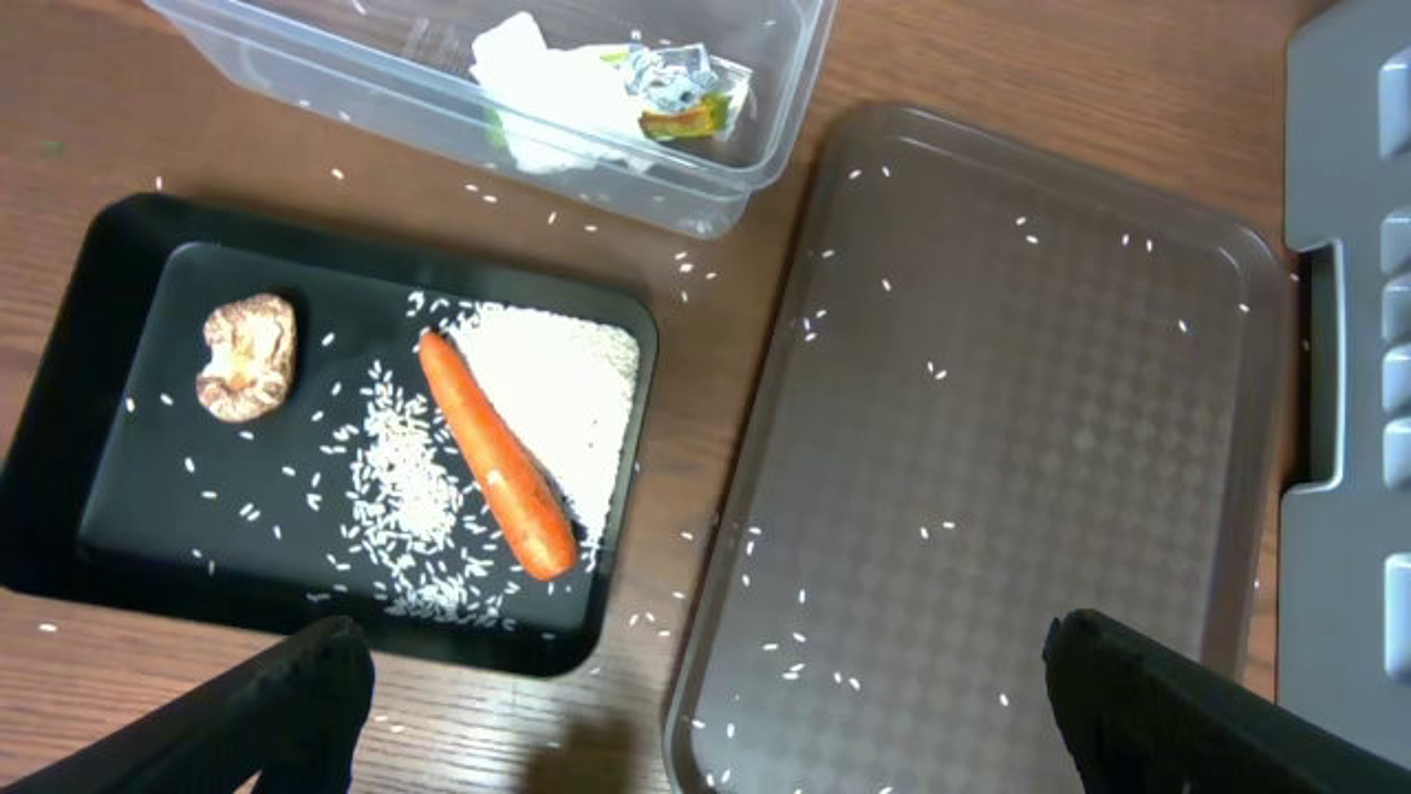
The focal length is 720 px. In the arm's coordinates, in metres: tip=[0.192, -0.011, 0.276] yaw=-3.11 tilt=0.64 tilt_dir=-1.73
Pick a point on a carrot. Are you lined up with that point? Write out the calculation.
Carrot: pixel (521, 499)
Where the gripper would land if lowered straight down: (632, 552)
Offset right in the picture ~ -0.055 m
Offset up in the picture ~ 0.026 m
Picture right, in the arm's axes = (cos(yaw), sin(yaw)) = (cos(-3.11), sin(-3.11)) = (-1.000, -0.032)
Picture up, in the arm's axes = (-sin(yaw), cos(yaw)) = (0.032, -1.000)
Move = offset right * picture right + offset up * picture up = -0.055 * (-1.000, -0.032) + 0.026 * (0.032, -1.000) = (0.056, -0.024) m
New position = tip + move = (0.192, -0.011) + (0.056, -0.024) = (0.248, -0.035) m
Length of the move = sqrt(0.056**2 + (-0.024)**2) = 0.061 m
Lined up (within 0.02 m)? 0.061 >= 0.02, so no
